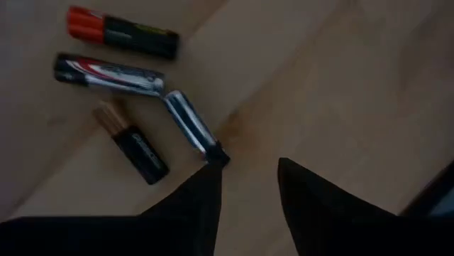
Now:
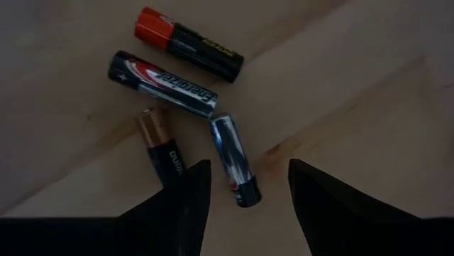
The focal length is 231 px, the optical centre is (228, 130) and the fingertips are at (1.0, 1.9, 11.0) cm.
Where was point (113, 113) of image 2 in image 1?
[73, 112]
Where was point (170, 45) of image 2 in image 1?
[106, 36]
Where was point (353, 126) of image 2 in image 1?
[301, 79]
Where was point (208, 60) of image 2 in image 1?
[145, 43]
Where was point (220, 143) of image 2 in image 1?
[179, 118]
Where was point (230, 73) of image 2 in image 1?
[168, 51]
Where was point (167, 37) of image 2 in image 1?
[100, 30]
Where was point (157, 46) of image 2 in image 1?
[94, 40]
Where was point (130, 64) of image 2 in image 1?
[72, 62]
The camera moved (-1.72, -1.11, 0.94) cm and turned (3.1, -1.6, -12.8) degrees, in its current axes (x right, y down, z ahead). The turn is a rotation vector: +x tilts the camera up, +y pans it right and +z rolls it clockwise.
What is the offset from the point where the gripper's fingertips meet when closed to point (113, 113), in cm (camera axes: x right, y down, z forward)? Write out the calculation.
In image 1: (73, 112)
Lens distortion: small
With the camera's turn undone = (73, 112) rotated by (-3.1, 1.6, 12.8) degrees = (89, 92)
Shift in x = 89 - 113 = -24 px
Pixels from centre = 89 - 228 = -139 px
Depth = (focal length · move right - pixels from centre · move ahead) / shift = (231 · (-1.72) - (-139) · 0.94) / (-24) = (-397.32 - (-130.66)) / (-24) = -266.66 / (-24) = 11.1 cm
Right of the camera = (x - centre x) · depth / focal length = (113 - 228) · 11.1 / 231 = -5.5 cm
Down from the camera = (y - centre y) · depth / focal length = (113 - 130) · 11.1 / 231 = -0.8 cm
Offset = (right, down, depth) - fingertips = (-5.5, -0.8, 11.1) - (1.0, 1.9, 11.0) = (-6.5, -2.7, 0.1) cm
Between the fingers? no
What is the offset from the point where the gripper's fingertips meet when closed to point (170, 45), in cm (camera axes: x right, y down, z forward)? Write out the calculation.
In image 1: (106, 36)
Lens distortion: small
With the camera's turn undone = (106, 36) rotated by (-3.1, 1.6, 12.8) degrees = (138, 28)
Shift in x = 138 - 170 = -32 px
Pixels from centre = 138 - 228 = -90 px
Depth = (focal length · move right - pixels from centre · move ahead) / shift = (231 · (-1.72) - (-90) · 0.94) / (-32) = (-397.32 - (-84.6)) / (-32) = -312.72 / (-32) = 9.8 cm
Right of the camera = (x - centre x) · depth / focal length = (170 - 228) · 9.8 / 231 = -2.5 cm
Down from the camera = (y - centre y) · depth / focal length = (45 - 130) · 9.8 / 231 = -3.6 cm
Offset = (right, down, depth) - fingertips = (-2.5, -3.6, 9.8) - (1.0, 1.9, 11.0) = (-3.5, -5.5, -1.2) cm
Between the fingers? no
